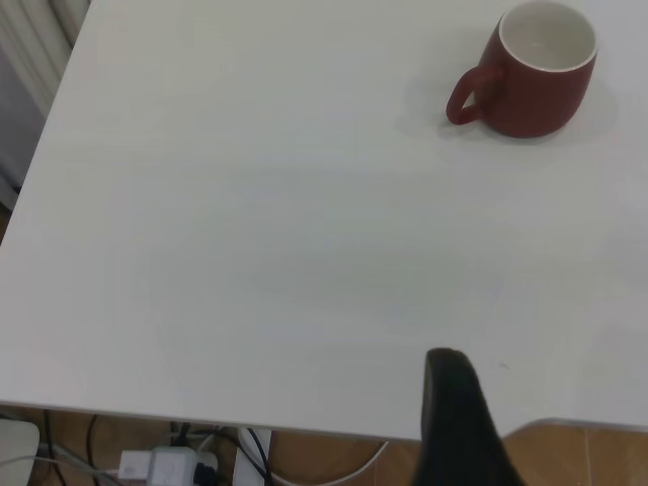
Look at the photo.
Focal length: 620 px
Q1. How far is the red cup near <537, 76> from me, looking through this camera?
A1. Along the camera's viewing axis, the red cup near <537, 76> is 0.492 meters out.

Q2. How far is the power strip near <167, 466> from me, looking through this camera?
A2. Along the camera's viewing axis, the power strip near <167, 466> is 1.255 meters out.

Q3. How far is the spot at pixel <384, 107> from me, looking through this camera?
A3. Along the camera's viewing axis, the spot at pixel <384, 107> is 0.580 meters out.

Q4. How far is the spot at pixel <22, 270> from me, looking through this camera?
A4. Along the camera's viewing axis, the spot at pixel <22, 270> is 0.510 meters out.

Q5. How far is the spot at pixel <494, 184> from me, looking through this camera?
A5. Along the camera's viewing axis, the spot at pixel <494, 184> is 0.541 meters out.

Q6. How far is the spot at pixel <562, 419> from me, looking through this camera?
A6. Along the camera's viewing axis, the spot at pixel <562, 419> is 0.447 meters out.

